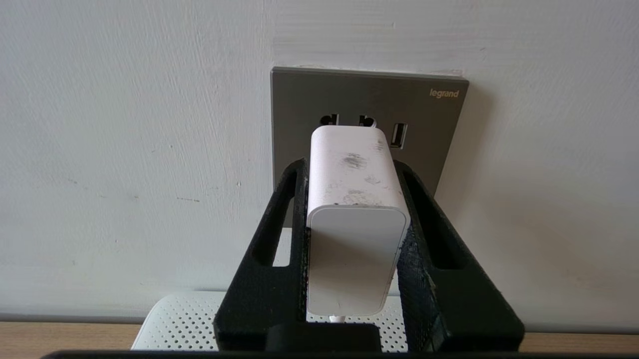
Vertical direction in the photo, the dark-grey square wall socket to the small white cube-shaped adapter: down.
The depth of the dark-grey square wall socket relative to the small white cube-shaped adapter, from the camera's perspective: farther.
